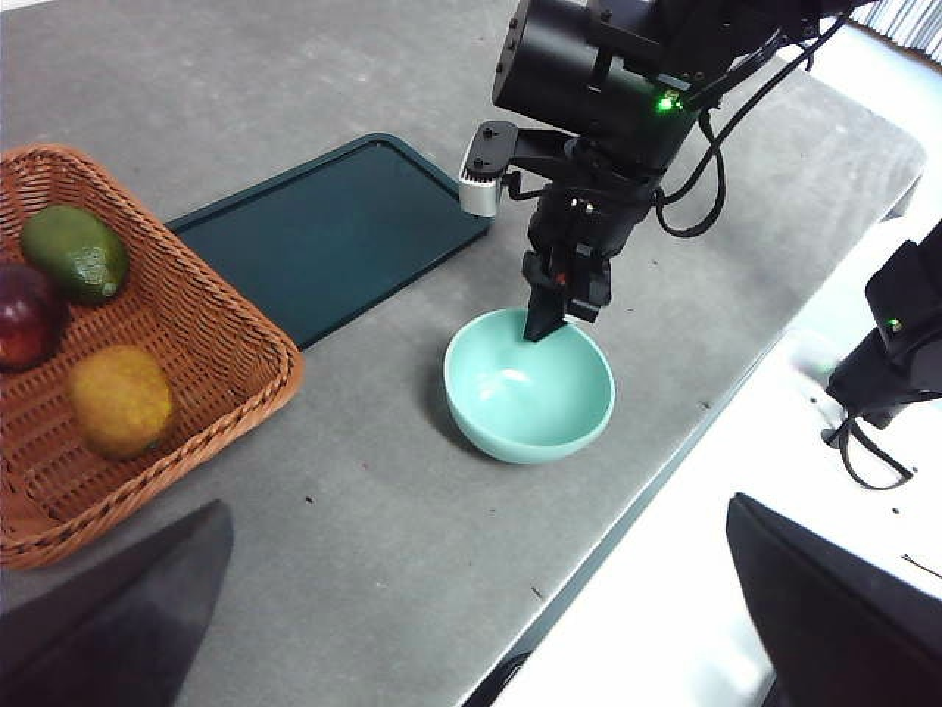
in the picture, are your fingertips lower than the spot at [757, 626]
No
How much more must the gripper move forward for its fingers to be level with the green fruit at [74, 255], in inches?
13.3 inches
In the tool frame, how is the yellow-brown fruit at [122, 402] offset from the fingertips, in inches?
Left: 8.3 inches / down: 3.7 inches / forward: 10.0 inches
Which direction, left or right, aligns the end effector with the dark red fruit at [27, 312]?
Left
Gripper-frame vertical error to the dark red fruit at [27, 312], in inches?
Down: 2.0 inches
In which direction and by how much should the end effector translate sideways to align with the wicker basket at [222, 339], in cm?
Left: 17.6 centimeters
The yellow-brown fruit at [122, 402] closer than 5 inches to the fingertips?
No
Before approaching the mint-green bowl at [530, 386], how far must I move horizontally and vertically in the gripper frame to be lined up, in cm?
Right: 3.6 centimeters / down: 13.0 centimeters
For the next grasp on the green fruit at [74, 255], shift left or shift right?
Left
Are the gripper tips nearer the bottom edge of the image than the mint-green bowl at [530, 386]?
Yes
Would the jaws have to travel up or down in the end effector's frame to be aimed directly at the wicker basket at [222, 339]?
Down
